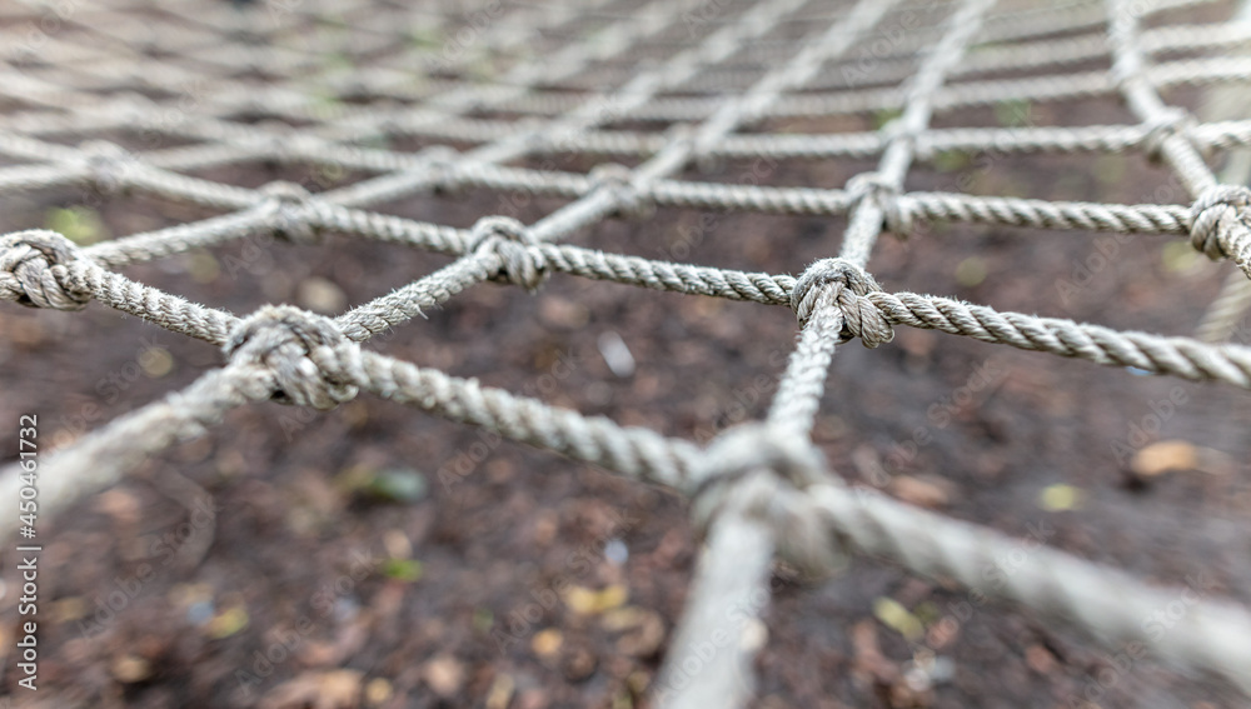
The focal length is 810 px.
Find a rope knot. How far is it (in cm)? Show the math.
Location: (768, 489)
Edges: (712, 442), (845, 553)
Size in the image = √((845 − 712)² + (553 − 442)²) = 173 px
True size ≈ 5.0 cm
Depth = focal length × true size / size in the image = 810 × 5.0 / 173 = 23.4 cm
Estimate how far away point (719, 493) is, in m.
0.239
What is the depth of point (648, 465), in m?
0.260
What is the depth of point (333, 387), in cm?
30.0
